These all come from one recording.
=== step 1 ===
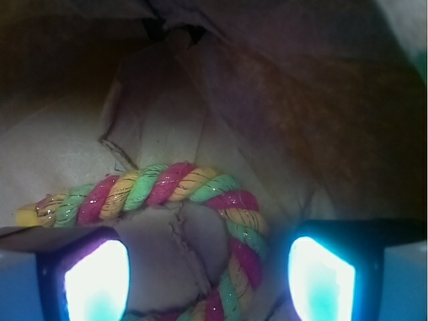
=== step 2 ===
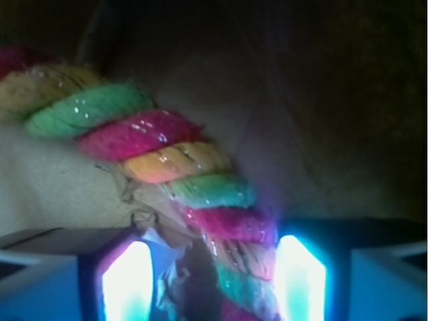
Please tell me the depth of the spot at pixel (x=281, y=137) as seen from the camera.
Its depth is about 2.7 inches.

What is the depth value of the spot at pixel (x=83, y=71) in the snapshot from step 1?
I'd say 4.3 inches.

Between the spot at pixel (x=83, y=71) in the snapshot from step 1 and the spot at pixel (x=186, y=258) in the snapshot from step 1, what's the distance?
Close to 4.2 inches.

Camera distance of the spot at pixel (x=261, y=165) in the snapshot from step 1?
About 4.6 inches.

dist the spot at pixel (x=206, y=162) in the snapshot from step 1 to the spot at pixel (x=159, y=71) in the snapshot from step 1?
Best guess: 2.1 inches.

